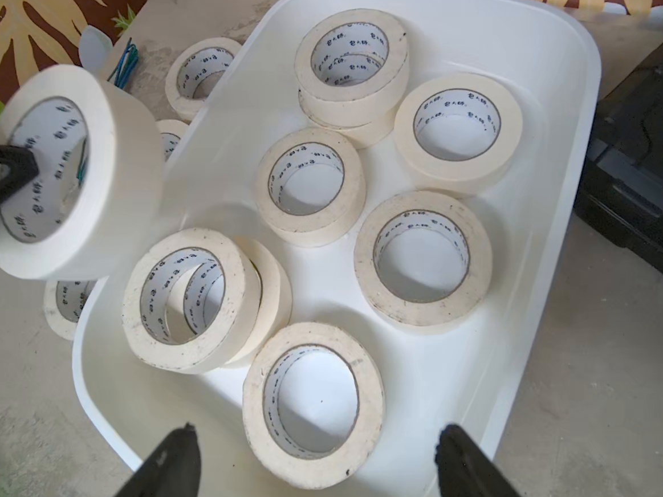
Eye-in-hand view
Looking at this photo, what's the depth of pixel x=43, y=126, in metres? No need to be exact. 0.23 meters
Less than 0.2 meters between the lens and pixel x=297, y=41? Nope
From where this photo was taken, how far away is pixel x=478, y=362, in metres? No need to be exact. 0.32 meters
